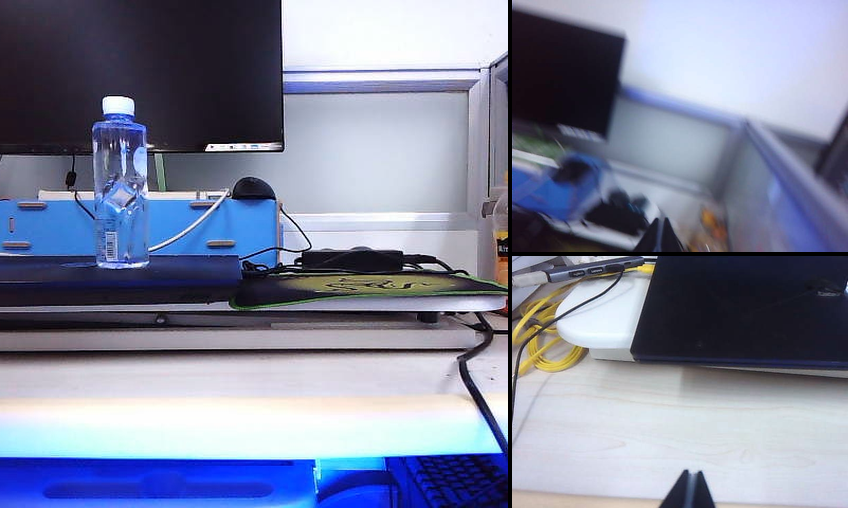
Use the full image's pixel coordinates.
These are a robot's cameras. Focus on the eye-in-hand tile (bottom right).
- the USB hub @ (595, 269) from gripper fingertips: 0.303 metres
